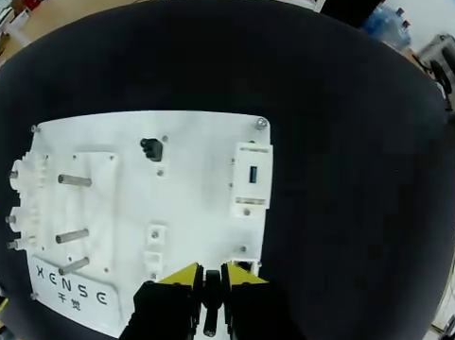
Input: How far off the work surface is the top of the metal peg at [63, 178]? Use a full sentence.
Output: Measured up from the work surface, the highest point of the metal peg at [63, 178] is at 0.053 m.
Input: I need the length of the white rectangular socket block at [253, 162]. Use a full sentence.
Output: Lengthwise, the white rectangular socket block at [253, 162] comes in at around 0.060 m.
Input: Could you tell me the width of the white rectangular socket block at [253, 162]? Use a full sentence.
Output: The physical width of the white rectangular socket block at [253, 162] comes out to 0.029 m.
